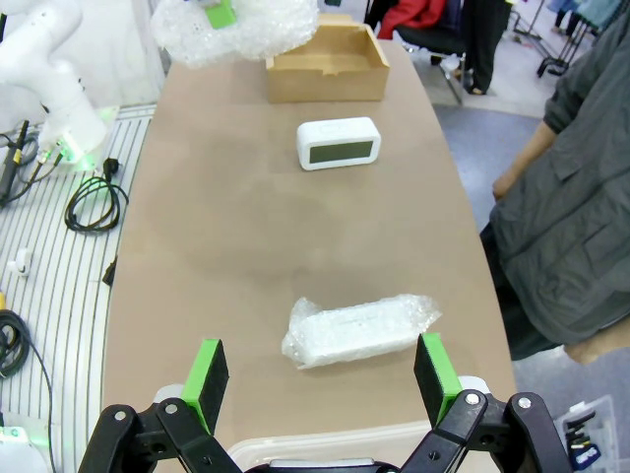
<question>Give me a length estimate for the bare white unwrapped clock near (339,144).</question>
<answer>around 140 mm</answer>
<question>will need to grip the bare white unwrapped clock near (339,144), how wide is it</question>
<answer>That'd be about 82 mm.</answer>
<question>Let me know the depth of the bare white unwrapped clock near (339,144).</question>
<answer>The camera is 571 mm from the bare white unwrapped clock near (339,144).</answer>
